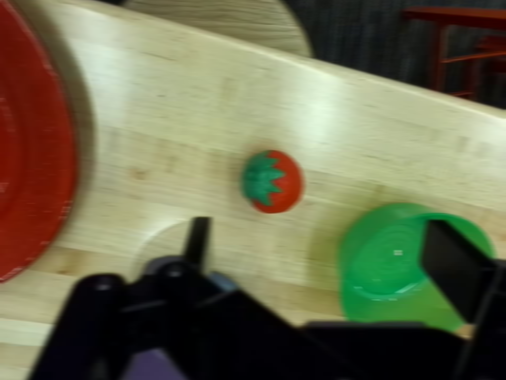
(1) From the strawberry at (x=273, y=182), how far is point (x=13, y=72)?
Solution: 17.7 cm
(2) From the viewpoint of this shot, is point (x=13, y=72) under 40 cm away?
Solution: yes
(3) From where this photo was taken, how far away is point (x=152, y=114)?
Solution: 27.1 cm
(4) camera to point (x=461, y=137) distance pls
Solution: 30.0 cm
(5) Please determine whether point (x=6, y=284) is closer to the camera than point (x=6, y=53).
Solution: no
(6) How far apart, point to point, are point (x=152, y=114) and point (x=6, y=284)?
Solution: 18.6 cm
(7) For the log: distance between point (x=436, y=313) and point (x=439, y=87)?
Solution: 99.1 cm
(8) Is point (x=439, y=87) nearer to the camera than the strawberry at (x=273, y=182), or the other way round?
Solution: the strawberry at (x=273, y=182)
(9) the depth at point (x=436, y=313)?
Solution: 32.3 cm
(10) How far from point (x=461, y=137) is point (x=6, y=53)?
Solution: 32.1 cm
